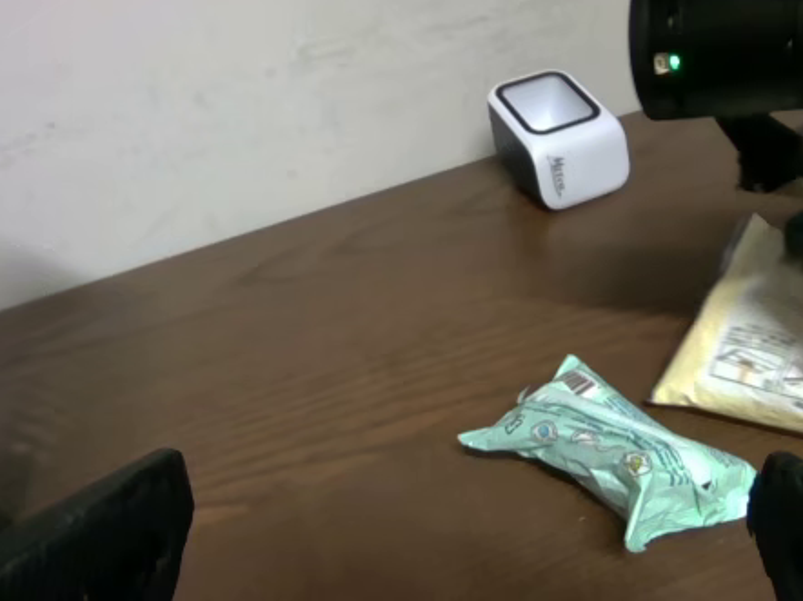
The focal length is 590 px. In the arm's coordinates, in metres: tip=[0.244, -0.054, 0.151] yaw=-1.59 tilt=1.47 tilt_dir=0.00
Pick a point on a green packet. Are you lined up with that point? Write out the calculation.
Green packet: pixel (673, 483)
Where the gripper would land, going straight down: below the picture
Error right in the picture ≈ 0.063 m
Error up in the picture ≈ 0.097 m
Picture right, in the arm's axes = (cos(yaw), sin(yaw)) = (cos(-1.59), sin(-1.59)) = (-0.019, -1.000)
Picture up, in the arm's axes = (-sin(yaw), cos(yaw)) = (1.000, -0.019)
Move = error right × picture right + error up × picture up = 0.063 × (-0.019, -1.000) + 0.097 × (1.000, -0.019) = (0.096, -0.065) m
New position = tip + move = (0.244, -0.054) + (0.096, -0.065) = (0.340, -0.119) m
Distance to move = √(0.096² + (-0.065)²) = 0.116 m
Lined up (within 0.02 m)? 0.116 ≥ 0.02, so no
